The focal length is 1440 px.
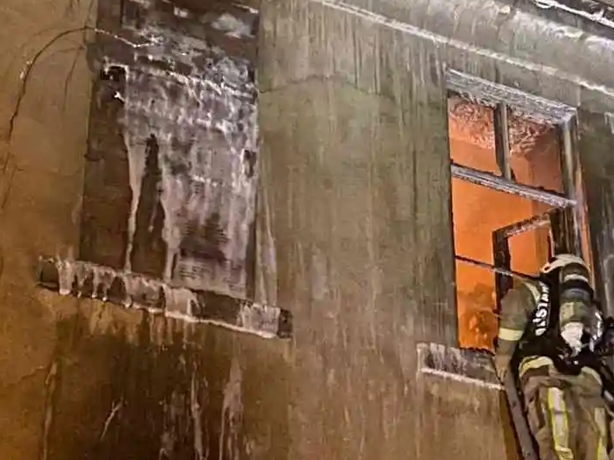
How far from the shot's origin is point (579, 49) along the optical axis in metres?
9.51

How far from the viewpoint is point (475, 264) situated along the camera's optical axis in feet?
27.8

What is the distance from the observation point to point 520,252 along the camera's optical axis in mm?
9768

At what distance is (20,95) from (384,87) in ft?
7.51

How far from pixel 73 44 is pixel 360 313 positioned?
209 centimetres

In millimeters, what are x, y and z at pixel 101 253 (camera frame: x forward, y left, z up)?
(7224, 1007, -114)

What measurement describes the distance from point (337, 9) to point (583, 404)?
279 centimetres

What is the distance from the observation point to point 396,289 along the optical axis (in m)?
8.06

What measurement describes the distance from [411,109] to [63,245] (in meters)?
2.50

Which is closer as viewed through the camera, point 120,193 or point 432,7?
point 120,193

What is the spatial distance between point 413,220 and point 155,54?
1.75 meters

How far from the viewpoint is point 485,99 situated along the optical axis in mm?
9144

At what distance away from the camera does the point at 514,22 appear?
9.24 m

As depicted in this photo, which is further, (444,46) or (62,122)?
(444,46)

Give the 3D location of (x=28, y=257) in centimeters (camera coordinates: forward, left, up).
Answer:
(699, 132, -13)

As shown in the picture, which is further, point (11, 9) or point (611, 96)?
point (611, 96)

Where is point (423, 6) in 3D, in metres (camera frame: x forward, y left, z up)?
(8.97, -0.73, 1.41)

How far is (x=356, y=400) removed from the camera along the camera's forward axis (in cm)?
758

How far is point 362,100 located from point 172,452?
8.42 feet

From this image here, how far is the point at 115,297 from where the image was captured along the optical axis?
23.4 feet

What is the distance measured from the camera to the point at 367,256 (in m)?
8.06
